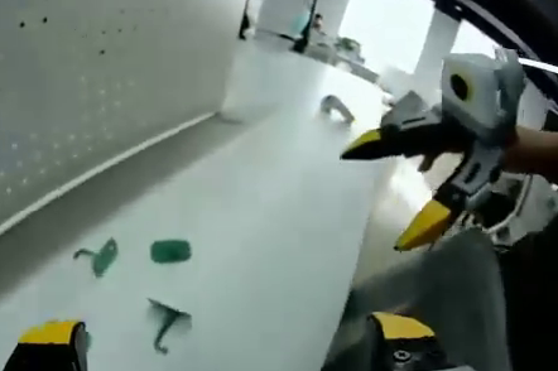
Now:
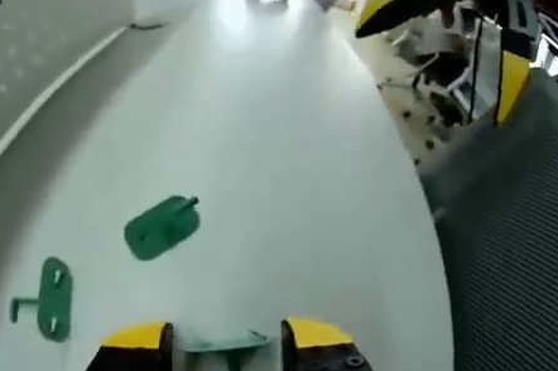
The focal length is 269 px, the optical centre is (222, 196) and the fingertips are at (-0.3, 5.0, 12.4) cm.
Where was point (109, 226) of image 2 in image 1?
[145, 238]
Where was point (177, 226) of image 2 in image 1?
[177, 254]
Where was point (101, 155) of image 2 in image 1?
[157, 202]
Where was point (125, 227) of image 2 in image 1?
[152, 243]
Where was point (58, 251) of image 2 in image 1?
[116, 237]
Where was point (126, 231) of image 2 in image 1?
[152, 245]
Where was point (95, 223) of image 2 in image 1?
[139, 233]
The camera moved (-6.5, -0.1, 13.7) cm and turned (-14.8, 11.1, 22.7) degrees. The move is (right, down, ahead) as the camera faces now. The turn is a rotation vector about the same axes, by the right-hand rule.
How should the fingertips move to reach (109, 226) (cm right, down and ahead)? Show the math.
In image 1: (145, 238)
Lens distortion: too large to triangulate
Depth by eye ≈ 15.3 cm
Right of the camera ≈ -6.9 cm
Down from the camera ≈ 1.8 cm
From the fingertips = (right, down, depth) − fingertips = (-6.9, 1.8, 15.3) − (-0.3, 5.0, 12.4) = (-6.6, -3.2, 2.9) cm
Between the fingers? no
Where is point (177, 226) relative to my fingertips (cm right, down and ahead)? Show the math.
In image 1: (177, 254)
Lens distortion: small
With the camera's turn undone = (177, 254) rotated by (14.8, -11.1, -22.7) degrees = (137, 210)
Disparity in x = 137 − 177 = -40 px
Pixels from centre = 137 − 222 = -85 px
Depth = (focal length × move right − pixels from centre × move ahead) / disparity = (269 × (-6.5) − (-85) × 13.7) / (-40) = (-1748.5 − (-1164.5)) / (-40) = -584 / (-40) = 14.6 cm
Right of the camera = (x − centre x) × depth / focal length = (177 − 222) × 14.6 / 269 = -2.4 cm
Down from the camera = (y − centre y) × depth / focal length = (226 − 196) × 14.6 / 269 = 1.6 cm
From the fingertips = (right, down, depth) − fingertips = (-2.4, 1.6, 14.6) − (-0.3, 5.0, 12.4) = (-2.1, -3.4, 2.2) cm
Between the fingers? no
